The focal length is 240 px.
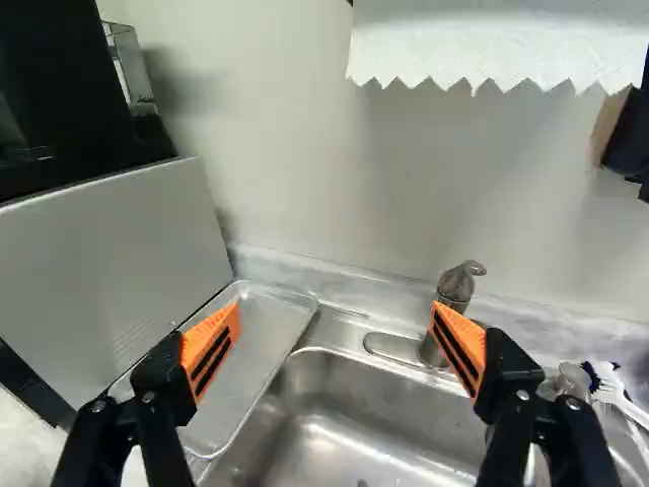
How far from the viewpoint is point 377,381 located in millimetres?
449

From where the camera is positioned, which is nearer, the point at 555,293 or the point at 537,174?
the point at 537,174

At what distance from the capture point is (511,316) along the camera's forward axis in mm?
440

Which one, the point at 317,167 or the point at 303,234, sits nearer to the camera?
the point at 317,167

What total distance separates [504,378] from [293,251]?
1.659 ft

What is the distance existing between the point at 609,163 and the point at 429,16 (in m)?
0.324

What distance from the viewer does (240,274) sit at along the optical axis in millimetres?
633

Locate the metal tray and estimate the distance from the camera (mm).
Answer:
[268,334], 496 mm

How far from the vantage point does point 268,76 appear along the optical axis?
407 mm

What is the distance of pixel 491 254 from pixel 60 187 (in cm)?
63.9

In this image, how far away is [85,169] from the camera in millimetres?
320

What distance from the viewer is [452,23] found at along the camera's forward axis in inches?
6.53

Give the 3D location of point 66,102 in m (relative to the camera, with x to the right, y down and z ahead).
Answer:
(-0.339, -0.191, 0.292)

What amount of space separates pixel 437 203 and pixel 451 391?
31.6cm

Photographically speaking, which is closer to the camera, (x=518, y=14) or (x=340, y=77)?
(x=518, y=14)

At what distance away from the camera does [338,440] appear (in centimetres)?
50.3

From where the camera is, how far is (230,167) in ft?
1.722

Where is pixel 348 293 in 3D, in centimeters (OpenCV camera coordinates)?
(3.3, 9.2, 54.7)
